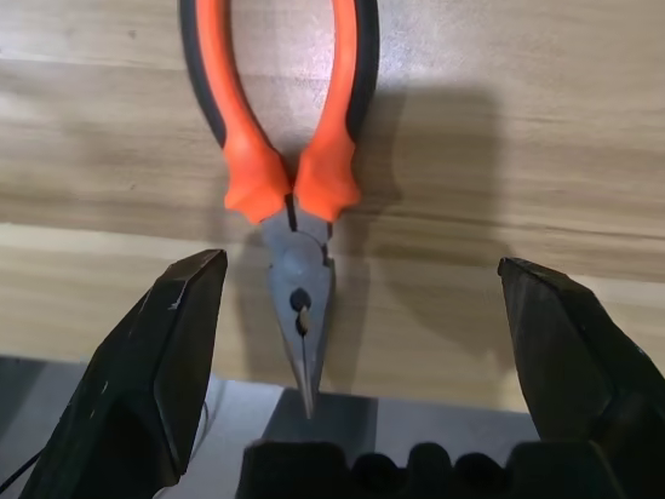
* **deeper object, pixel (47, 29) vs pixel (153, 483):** pixel (47, 29)
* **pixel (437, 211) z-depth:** 16 cm
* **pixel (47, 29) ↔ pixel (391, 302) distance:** 15 cm
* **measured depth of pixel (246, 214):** 16 cm
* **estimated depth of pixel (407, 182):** 16 cm
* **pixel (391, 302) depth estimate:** 17 cm
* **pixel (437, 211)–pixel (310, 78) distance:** 6 cm
